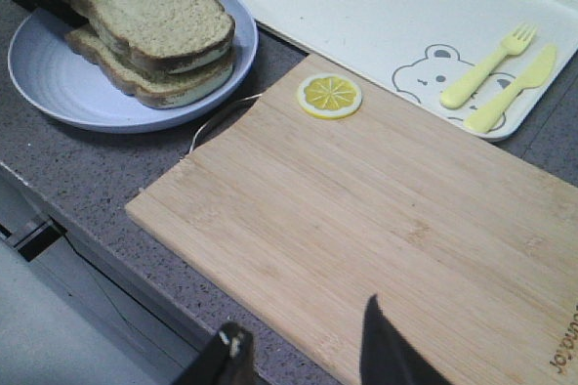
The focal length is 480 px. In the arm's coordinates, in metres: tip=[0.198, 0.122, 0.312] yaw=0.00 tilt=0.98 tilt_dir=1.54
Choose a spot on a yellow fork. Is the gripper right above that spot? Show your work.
Yellow fork: pixel (486, 66)
Where the gripper would land: below the image
Error right in the image ≈ 0.189 m
Error up in the image ≈ 0.356 m
Image right, in the arm's axes = (cos(yaw), sin(yaw)) = (cos(0.00), sin(0.00)) = (1.000, 0.000)
Image up, in the arm's axes = (-sin(yaw), cos(yaw)) = (0.000, 1.000)
Move = error right × image right + error up × image up = 0.189 × (1.000, 0.000) + 0.356 × (0.000, 1.000) = (0.189, 0.356) m
Target = tip + move = (0.198, 0.122) + (0.189, 0.356) = (0.387, 0.478) m
Length of the move = √(0.189² + 0.356²) = 0.403 m
Lined up (within 0.02 m)? 0.403 ≥ 0.02, so no
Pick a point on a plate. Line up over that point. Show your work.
Plate: pixel (55, 83)
Where the gripper would land: below the image
Error right in the image ≈ -0.220 m
Error up in the image ≈ 0.328 m
Image right, in the arm's axes = (cos(yaw), sin(yaw)) = (cos(0.00), sin(0.00)) = (1.000, 0.000)
Image up, in the arm's axes = (-sin(yaw), cos(yaw)) = (0.000, 1.000)
Move = error right × image right + error up × image up = -0.220 × (1.000, 0.000) + 0.328 × (0.000, 1.000) = (-0.220, 0.328) m
Target = tip + move = (0.198, 0.122) + (-0.220, 0.328) = (-0.022, 0.450) m
Length of the move = √((-0.220)² + 0.328²) = 0.395 m
Lined up before the move (within 0.02 m)? 0.395 ≥ 0.02, so no
